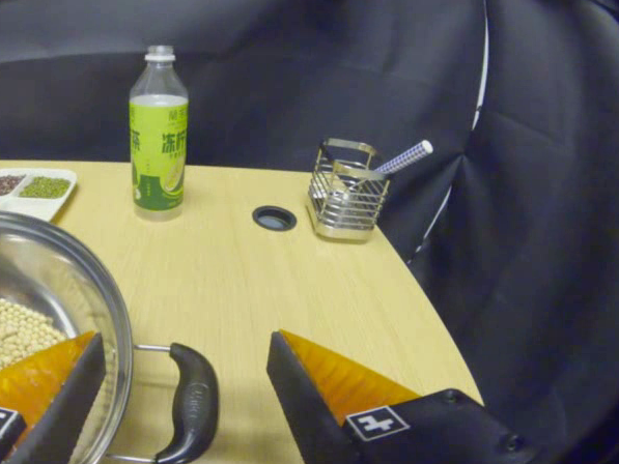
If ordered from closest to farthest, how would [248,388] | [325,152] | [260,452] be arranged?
1. [260,452]
2. [248,388]
3. [325,152]

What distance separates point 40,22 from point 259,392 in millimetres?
722

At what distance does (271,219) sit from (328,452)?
355 millimetres

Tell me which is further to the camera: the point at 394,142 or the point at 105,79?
the point at 394,142

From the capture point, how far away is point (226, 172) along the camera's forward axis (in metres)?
0.505

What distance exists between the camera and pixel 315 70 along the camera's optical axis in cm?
58.2

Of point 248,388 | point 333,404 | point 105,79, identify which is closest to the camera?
point 333,404

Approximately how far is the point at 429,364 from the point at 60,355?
0.927 ft

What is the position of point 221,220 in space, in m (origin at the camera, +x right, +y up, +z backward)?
(-0.105, 0.016, -0.389)

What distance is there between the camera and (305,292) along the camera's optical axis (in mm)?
316

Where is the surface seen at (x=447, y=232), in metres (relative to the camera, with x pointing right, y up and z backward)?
(0.380, -0.007, -0.853)

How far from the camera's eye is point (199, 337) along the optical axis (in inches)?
9.45

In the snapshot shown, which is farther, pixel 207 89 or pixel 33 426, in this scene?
pixel 207 89

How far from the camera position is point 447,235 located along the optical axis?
0.850 meters

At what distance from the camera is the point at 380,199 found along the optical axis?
0.385 meters

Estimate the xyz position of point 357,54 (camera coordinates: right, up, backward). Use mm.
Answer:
(127, 388, -583)

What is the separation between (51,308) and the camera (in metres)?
0.184

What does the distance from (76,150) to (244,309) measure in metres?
0.519

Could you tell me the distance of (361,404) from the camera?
0.314 feet

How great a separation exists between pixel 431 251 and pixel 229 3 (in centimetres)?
83.0

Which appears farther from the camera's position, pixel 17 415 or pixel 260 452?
pixel 260 452

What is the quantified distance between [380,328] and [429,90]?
0.619 meters

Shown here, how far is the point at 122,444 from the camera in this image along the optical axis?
0.144m
